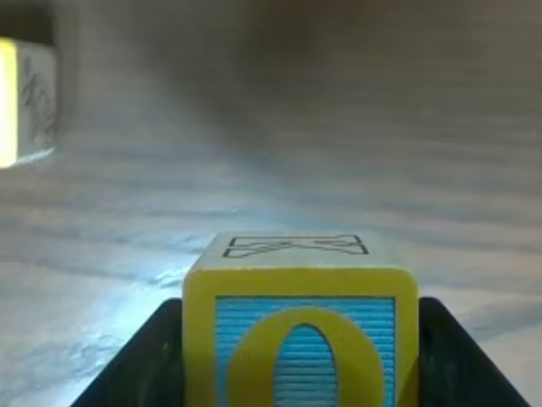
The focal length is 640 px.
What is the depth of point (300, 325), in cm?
7.5
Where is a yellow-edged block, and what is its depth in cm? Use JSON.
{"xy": [298, 300], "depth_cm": 7.6}
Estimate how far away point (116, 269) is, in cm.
18.3
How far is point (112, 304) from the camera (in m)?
0.184
